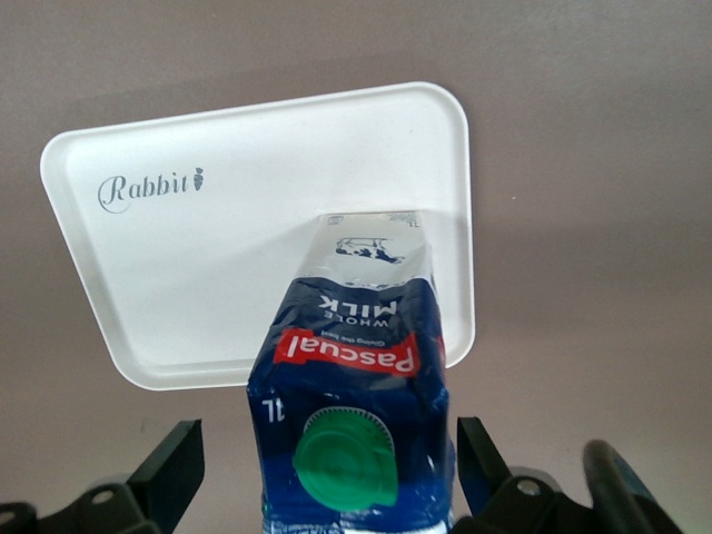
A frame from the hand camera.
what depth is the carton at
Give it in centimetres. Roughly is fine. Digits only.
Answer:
16
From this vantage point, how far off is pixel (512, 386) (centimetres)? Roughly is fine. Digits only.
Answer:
37
